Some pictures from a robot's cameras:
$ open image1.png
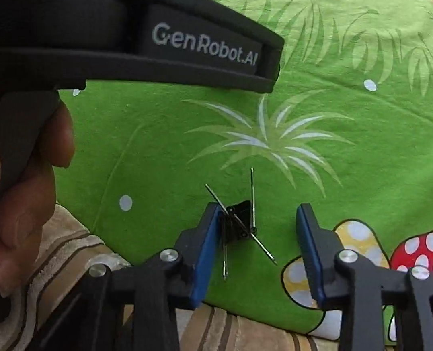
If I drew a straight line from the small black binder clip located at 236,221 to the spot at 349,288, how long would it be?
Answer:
6.7cm
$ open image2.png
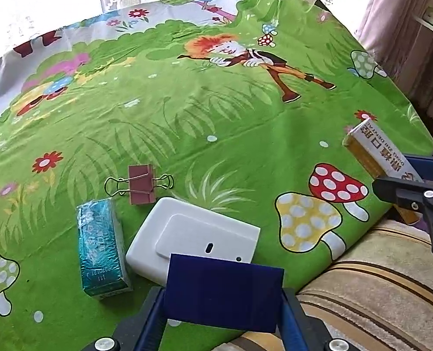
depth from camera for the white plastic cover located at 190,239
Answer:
17.6cm
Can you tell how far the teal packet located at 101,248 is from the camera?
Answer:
16.8cm
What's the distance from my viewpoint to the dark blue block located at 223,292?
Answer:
9.8cm
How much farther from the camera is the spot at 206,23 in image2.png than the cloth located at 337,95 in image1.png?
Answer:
37.4cm
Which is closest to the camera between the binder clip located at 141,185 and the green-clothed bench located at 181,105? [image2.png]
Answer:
The binder clip
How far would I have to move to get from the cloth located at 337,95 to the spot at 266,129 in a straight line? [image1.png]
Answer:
5.4cm
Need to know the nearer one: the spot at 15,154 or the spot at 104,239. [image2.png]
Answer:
The spot at 104,239
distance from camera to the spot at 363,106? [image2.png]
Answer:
33.8cm
